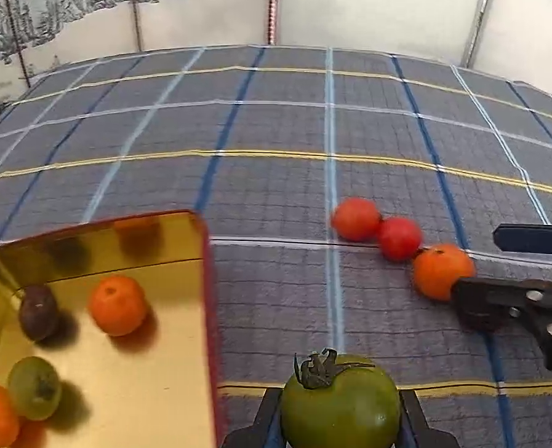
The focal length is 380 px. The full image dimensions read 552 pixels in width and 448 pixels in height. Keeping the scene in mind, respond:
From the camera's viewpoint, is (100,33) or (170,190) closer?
(170,190)

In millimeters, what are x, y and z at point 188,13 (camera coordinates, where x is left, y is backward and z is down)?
(267, -939, -606)

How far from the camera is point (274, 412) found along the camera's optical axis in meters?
0.097

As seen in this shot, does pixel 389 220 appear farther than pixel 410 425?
Yes

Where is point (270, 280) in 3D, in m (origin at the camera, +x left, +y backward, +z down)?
(0.004, -0.250, 0.037)

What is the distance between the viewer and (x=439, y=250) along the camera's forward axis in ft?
0.737

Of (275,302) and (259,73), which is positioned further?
(259,73)

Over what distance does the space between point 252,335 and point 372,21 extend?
862mm

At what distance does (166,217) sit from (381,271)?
14.8 cm

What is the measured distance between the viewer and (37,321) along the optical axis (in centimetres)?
20.9

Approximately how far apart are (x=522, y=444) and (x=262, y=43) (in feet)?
3.227

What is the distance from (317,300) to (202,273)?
8.2cm

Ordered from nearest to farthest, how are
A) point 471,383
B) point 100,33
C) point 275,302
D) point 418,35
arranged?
point 471,383 < point 275,302 < point 418,35 < point 100,33

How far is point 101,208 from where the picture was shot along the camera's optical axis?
0.311 metres

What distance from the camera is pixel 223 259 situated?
10.43 inches

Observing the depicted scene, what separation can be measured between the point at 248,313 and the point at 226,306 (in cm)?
1.5

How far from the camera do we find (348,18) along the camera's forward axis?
82.4cm

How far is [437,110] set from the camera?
1.427ft

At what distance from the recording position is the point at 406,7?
77.8 centimetres

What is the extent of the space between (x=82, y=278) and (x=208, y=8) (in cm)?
90.6

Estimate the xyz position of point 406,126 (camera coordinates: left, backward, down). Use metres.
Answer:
(-0.139, -0.395, -0.113)

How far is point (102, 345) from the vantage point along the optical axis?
0.716 feet

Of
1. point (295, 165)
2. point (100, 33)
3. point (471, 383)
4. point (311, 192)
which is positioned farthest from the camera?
point (100, 33)
